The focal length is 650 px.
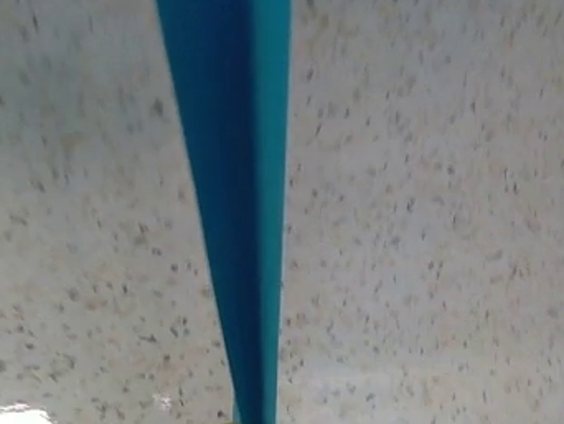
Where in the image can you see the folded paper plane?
(226, 149)

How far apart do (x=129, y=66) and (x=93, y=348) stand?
8.1cm

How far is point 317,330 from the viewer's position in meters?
0.223

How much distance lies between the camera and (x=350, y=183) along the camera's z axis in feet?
0.720

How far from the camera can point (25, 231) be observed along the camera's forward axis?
170mm

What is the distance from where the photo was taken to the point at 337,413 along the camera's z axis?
0.234 m

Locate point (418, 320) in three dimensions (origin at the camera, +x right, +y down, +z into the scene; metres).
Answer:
(0.051, 0.041, 0.246)

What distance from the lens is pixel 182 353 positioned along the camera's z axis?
19.9cm

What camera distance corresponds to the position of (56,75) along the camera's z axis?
6.59 inches

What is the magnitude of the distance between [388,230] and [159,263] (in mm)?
85

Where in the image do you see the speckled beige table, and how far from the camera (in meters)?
(515, 149), 0.256 meters

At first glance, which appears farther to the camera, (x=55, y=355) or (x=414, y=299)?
(x=414, y=299)

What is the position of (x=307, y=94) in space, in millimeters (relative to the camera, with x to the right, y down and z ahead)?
(8, -37, 205)

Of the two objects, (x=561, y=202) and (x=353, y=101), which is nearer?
(x=353, y=101)

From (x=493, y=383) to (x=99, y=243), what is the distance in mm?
180

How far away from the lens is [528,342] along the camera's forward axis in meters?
0.279

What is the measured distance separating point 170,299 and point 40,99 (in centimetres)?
6.9

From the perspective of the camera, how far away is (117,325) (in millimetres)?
187

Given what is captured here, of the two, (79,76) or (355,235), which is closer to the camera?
(79,76)
